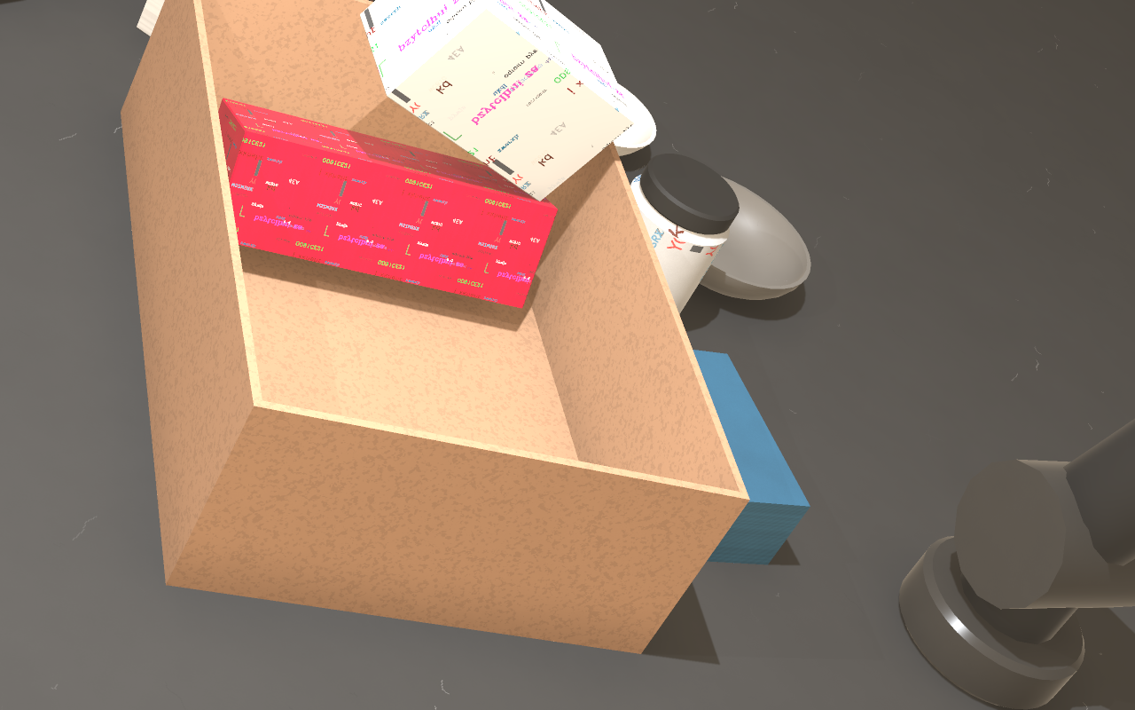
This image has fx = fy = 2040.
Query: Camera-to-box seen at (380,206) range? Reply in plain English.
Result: The depth is 116.3cm.
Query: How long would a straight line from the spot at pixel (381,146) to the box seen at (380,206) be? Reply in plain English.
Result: ~5.0cm
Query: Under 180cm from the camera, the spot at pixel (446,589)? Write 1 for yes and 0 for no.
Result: 1
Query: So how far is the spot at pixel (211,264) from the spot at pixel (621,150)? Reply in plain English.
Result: It's about 48.9cm.
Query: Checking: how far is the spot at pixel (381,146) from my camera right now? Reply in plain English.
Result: Roughly 119.7cm from the viewpoint.
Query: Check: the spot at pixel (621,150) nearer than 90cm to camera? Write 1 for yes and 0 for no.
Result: 0
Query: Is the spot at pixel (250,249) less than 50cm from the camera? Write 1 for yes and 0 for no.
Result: 0
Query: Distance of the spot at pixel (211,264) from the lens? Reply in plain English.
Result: The depth is 99.7cm.
